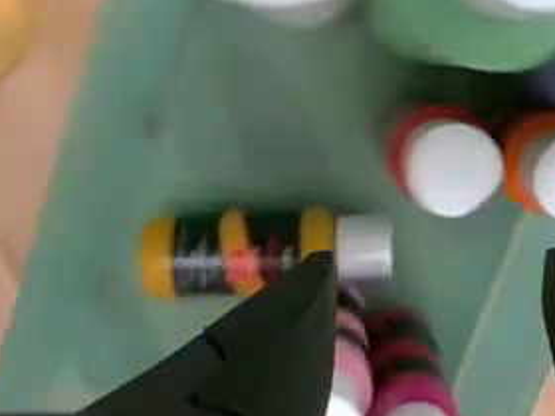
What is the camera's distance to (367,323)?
278 millimetres

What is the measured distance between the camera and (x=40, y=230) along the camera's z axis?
298 millimetres

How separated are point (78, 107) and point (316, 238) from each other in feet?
0.377

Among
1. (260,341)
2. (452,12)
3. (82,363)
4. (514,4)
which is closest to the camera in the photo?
(260,341)

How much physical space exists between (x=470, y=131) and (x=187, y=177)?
146 millimetres

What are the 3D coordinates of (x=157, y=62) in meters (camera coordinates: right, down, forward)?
(-0.048, -0.061, 0.278)

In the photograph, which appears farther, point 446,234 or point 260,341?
point 446,234

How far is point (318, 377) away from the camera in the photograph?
89 mm

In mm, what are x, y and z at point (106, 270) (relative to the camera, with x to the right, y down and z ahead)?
(-73, 27, 300)

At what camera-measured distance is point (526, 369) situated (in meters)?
0.288

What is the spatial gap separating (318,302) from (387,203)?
200 mm

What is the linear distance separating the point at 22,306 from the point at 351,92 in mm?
171

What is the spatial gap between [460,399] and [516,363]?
0.031 m

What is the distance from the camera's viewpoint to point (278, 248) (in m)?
0.255

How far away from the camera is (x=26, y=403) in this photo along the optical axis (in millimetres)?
317

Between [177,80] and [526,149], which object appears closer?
[526,149]

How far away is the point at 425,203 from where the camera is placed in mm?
180

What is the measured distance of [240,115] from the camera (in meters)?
0.279

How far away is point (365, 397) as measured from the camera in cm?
21.3

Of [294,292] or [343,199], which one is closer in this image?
[294,292]

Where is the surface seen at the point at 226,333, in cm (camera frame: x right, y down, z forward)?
(-0.5, 1.4, 7.7)

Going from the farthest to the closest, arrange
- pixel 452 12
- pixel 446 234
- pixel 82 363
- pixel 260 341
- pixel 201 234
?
pixel 82 363
pixel 446 234
pixel 201 234
pixel 452 12
pixel 260 341

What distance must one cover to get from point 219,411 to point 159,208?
9.27 inches
